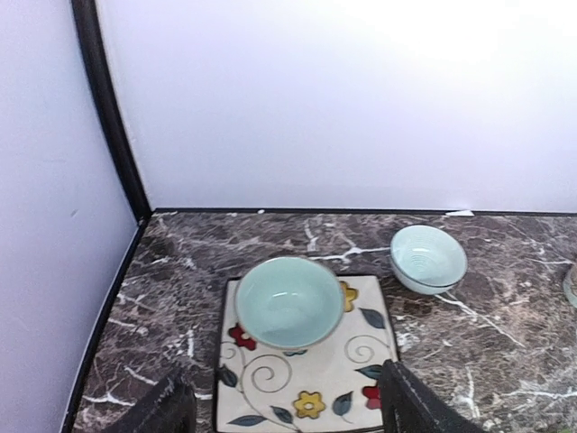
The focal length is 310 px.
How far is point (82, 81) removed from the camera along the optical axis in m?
0.39

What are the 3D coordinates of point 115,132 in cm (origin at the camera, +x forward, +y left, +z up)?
(45.4, 27.5, 14.3)

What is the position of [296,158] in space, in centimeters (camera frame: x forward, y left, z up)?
(50.4, -2.6, 9.8)

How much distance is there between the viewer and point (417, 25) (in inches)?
13.70

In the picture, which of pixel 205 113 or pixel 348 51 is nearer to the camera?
pixel 348 51

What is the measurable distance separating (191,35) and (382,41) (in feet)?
0.89

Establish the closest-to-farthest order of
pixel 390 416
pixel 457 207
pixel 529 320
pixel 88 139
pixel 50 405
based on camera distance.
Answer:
pixel 390 416 → pixel 50 405 → pixel 529 320 → pixel 88 139 → pixel 457 207

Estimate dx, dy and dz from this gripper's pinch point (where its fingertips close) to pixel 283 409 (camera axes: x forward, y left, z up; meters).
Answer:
(0.191, -0.001, -0.147)

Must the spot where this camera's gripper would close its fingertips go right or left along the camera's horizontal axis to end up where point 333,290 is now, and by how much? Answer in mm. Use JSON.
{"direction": "right", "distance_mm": 56}

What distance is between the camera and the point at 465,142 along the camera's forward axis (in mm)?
460

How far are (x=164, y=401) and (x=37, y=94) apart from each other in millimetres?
415

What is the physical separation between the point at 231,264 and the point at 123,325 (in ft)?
0.59

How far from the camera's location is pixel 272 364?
32.5 centimetres

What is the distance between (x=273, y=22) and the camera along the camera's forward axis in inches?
14.32

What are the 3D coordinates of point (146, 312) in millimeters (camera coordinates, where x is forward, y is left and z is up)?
(387, 185, -131)

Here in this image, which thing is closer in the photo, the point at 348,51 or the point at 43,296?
the point at 43,296

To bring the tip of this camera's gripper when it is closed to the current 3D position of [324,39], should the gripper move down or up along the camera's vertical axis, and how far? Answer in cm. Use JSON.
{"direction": "up", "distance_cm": 30.0}

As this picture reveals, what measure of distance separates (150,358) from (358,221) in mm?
385

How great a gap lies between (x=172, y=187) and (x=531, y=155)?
70.0 cm

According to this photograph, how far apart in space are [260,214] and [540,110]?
0.56 m

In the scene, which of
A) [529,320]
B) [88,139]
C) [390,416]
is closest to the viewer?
[390,416]

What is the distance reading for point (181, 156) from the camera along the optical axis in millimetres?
509

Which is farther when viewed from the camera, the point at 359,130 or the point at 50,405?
the point at 359,130

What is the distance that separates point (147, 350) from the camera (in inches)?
13.58

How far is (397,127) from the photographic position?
455 mm

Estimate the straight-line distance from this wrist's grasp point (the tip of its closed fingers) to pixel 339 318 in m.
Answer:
0.22

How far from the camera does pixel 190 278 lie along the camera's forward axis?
434mm
